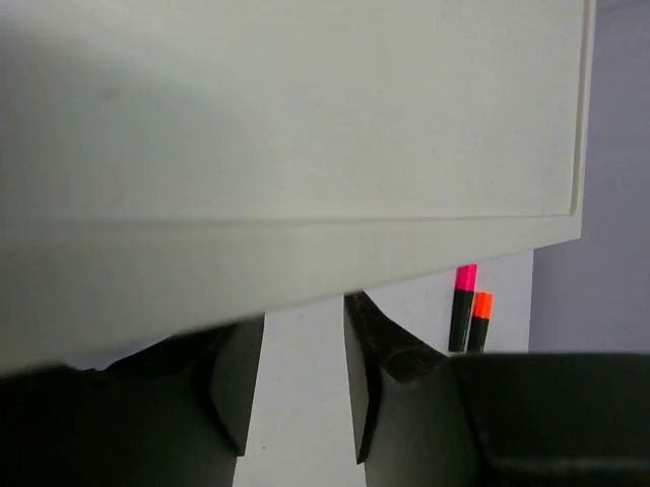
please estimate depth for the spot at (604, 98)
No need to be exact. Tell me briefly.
From the lens, the spot at (604, 98) is about 66 cm away.
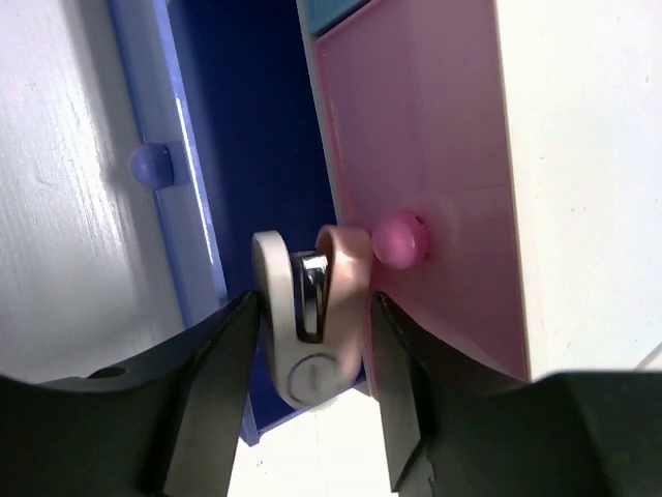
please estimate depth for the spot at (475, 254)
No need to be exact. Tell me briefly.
From the lens, the spot at (475, 254) is about 11 cm away.
